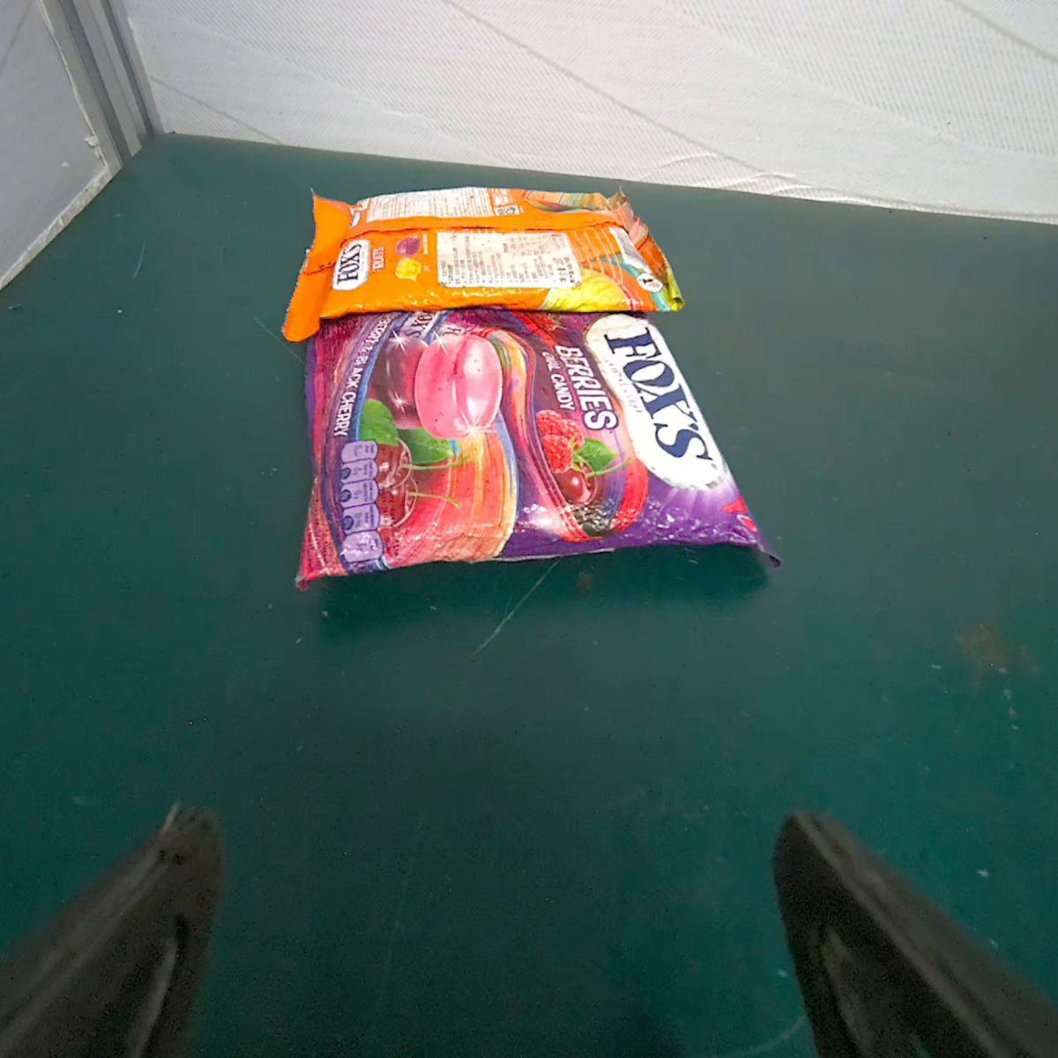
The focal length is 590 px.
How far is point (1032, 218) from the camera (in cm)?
36.8
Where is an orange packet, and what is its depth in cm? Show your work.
Location: (486, 252)
Endpoints: (302, 268), (653, 240)
Span in pixels = sqrt((653 - 302)^2 + (268 - 240)^2) = 352 px
Actual span ≈ 16.7 cm
Depth = focal length * actual span / span in pixels = 590 * 16.7 / 352 = 28.0 cm
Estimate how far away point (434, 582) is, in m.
0.196
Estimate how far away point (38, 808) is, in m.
0.151
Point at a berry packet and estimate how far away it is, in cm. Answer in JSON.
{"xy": [512, 440], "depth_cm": 19.5}
